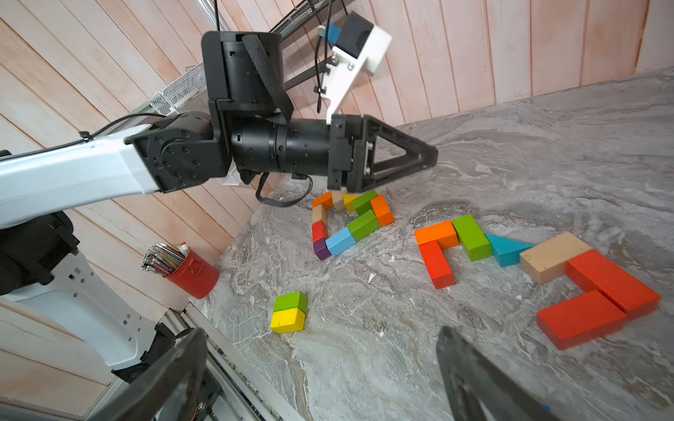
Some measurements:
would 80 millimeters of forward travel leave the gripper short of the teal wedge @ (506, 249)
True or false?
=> true
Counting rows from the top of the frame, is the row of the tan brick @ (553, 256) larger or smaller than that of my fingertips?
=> smaller
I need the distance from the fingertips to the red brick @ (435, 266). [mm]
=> 306 millimeters
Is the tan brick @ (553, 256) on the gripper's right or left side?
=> right
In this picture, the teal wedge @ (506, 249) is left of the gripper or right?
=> right
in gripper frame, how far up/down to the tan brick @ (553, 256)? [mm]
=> 89 millimeters down
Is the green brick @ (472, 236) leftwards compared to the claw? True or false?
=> false
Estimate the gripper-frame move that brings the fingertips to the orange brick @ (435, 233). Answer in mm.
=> 182 millimeters right / 120 millimeters down / 267 millimeters forward
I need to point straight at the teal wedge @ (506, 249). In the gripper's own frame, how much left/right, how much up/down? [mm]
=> 245 millimeters right / 101 millimeters down
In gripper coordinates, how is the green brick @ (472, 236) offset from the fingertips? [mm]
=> 220 millimeters right / 105 millimeters down / 235 millimeters forward
